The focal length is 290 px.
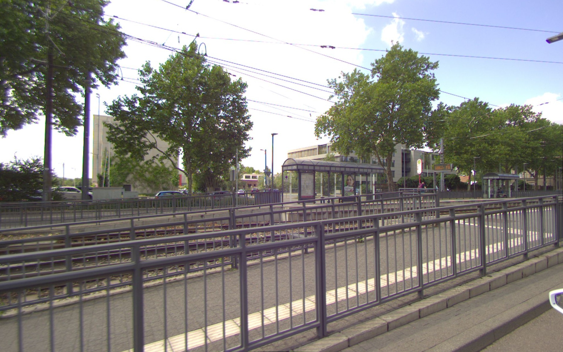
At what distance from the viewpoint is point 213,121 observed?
23440mm

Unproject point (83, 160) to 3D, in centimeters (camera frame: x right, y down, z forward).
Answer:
(-1467, -128, 2117)

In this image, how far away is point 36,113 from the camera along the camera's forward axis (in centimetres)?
2434

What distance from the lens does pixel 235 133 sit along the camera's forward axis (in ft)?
82.2

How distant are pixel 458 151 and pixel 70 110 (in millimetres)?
54323

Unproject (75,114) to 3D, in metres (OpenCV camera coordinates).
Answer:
(-17.20, -5.04, 23.90)

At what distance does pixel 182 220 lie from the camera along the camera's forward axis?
37.1ft

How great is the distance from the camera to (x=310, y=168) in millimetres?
21104

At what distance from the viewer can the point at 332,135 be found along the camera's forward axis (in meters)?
39.6

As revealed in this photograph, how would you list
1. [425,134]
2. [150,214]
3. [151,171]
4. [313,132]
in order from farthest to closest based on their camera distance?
[151,171], [313,132], [425,134], [150,214]

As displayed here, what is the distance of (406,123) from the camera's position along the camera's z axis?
108 ft

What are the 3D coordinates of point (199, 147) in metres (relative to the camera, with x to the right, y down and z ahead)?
(-7.41, -2.53, 25.31)

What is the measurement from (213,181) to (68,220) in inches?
1113

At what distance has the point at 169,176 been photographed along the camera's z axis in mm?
57931

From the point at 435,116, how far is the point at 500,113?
36308 millimetres

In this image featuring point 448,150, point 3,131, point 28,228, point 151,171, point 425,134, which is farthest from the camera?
point 151,171

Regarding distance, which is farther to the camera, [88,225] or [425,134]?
[425,134]

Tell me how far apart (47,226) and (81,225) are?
0.97 m

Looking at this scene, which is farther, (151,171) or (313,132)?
(151,171)

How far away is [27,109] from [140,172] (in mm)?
35887

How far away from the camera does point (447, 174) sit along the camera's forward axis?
66.5 metres

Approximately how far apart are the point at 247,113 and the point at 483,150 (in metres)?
40.0
